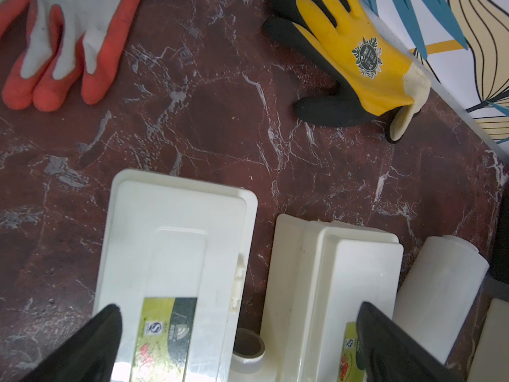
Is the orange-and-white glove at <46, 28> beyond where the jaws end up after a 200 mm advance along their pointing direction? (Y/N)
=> N
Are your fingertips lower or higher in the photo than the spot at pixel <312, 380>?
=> higher
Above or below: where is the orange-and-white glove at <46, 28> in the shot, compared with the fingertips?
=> above
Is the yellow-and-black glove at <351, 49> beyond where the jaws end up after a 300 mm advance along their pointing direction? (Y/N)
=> N
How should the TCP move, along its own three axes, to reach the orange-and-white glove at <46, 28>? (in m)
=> 0.133 m left / 0.100 m up / 0.129 m forward
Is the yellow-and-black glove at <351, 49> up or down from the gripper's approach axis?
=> up
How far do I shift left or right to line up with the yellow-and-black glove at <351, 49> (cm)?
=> 12.3 cm right
